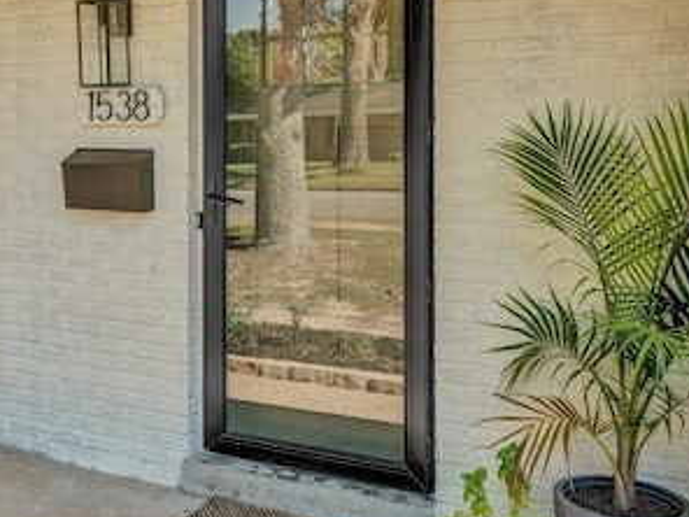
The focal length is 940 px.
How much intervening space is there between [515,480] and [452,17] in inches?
63.9

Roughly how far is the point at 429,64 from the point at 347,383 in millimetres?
1310

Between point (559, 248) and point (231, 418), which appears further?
point (231, 418)

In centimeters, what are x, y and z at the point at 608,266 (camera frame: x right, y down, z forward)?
(80, 2, 306)

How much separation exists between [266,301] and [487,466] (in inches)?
42.8

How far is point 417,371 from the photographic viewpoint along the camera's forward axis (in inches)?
144

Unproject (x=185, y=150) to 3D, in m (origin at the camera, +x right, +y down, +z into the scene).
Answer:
(-0.67, -0.46, 3.87)

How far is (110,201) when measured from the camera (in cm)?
391

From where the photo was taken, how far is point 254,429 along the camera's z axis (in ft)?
13.2

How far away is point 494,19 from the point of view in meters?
3.42

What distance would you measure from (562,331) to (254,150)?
56.0 inches

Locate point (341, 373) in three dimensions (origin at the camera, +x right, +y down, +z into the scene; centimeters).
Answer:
(-2, 47, 388)

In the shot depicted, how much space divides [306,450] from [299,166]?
1164mm

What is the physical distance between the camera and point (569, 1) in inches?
131

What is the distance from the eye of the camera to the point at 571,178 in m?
3.21

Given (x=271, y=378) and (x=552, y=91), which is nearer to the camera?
(x=552, y=91)

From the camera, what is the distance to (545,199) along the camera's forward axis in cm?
337

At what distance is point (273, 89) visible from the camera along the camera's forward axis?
380 cm

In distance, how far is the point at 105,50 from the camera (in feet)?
13.1

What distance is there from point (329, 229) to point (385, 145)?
413 mm

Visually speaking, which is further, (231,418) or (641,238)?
(231,418)
